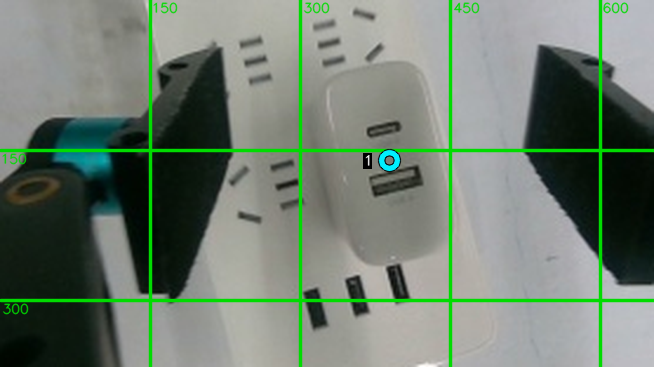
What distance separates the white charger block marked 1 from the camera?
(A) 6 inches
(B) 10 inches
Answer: A
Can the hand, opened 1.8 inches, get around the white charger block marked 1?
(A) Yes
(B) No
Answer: A
